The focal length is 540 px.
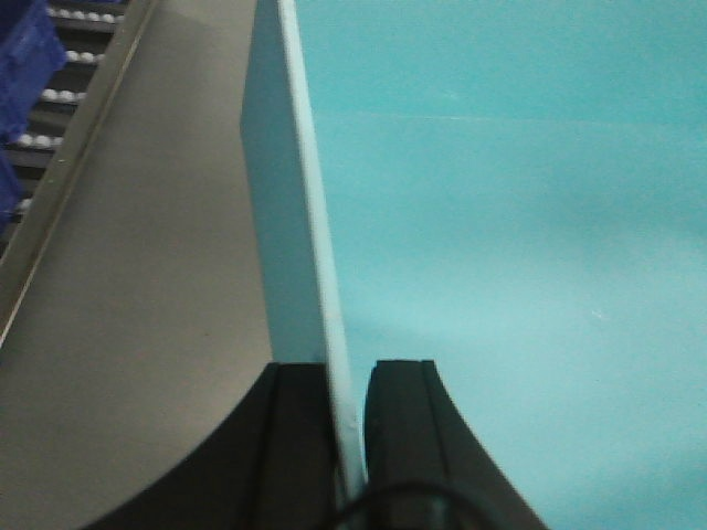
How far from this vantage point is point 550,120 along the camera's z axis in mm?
276

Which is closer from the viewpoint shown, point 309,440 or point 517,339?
point 309,440

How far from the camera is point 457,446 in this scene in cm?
8.3

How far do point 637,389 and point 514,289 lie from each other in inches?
2.58

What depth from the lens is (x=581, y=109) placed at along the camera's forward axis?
27.7cm

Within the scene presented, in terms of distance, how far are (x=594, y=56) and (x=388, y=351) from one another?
0.569 feet

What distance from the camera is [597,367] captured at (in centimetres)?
22.6

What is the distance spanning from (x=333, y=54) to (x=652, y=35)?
15.5 centimetres

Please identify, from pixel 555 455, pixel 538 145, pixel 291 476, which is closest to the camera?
pixel 291 476

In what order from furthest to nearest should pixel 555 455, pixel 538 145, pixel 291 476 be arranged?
pixel 538 145 > pixel 555 455 > pixel 291 476

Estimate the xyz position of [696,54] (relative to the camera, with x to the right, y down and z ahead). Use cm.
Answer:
(17.8, -9.3, 27.5)

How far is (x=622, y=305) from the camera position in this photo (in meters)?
0.24

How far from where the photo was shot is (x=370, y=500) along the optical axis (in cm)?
7.3

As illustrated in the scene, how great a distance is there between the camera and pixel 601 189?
26.7 cm

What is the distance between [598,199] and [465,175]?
0.07m

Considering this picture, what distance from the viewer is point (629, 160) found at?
279 millimetres

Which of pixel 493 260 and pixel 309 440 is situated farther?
pixel 493 260

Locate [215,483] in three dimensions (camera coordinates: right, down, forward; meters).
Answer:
(-0.016, 0.032, 0.073)

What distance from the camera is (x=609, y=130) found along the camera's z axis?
0.28 meters

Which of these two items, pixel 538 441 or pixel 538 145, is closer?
pixel 538 441

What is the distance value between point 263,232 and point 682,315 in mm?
203

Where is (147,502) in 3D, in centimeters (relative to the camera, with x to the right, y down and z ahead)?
(-2.4, 3.2, 6.8)

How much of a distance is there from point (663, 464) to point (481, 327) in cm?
9.6
